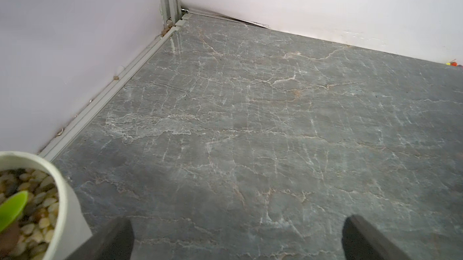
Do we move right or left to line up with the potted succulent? left
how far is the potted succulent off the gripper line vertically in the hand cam 0.4 cm up
